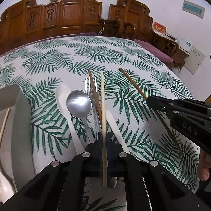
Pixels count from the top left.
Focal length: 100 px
What is the distance between the camera and the grey holder at (22,123), in centimetres? Round it. Write numbers in words.
ten centimetres
How far away does the worktop at (137,53) sit from the point where this was shot, in centimetres? Round it. Write numbers in words.
forty-one centimetres
I'd like to know which is nearer the camera: pixel (171,139) or pixel (175,73).
pixel (171,139)
